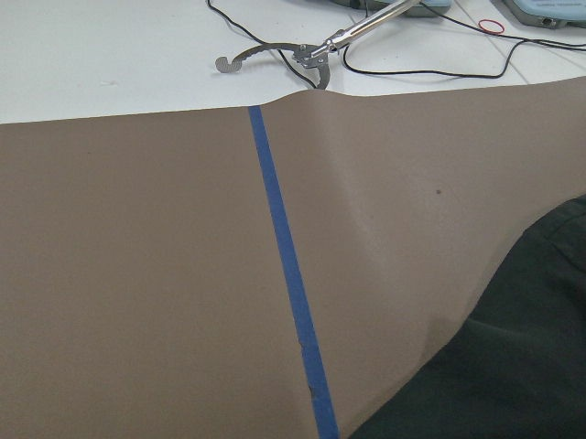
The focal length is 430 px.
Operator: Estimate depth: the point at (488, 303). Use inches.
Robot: From the lens, the point at (488, 303) is about 10.2 inches away.
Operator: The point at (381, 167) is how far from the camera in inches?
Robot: The z-distance from the camera to the point at (381, 167) is 12.9 inches.
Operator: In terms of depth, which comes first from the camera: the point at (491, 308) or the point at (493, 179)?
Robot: Comparing how far the point at (491, 308) and the point at (493, 179) are from the camera, the nearer is the point at (491, 308).
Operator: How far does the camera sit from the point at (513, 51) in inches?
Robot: The range from the camera to the point at (513, 51) is 25.4 inches.
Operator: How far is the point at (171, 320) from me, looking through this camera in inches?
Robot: The depth of the point at (171, 320) is 9.5 inches.
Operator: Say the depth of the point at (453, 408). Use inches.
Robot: In this image, the depth of the point at (453, 408) is roughly 8.6 inches.
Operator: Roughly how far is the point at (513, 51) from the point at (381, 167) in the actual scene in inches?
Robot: The direct distance between the point at (513, 51) and the point at (381, 167) works out to 18.5 inches.
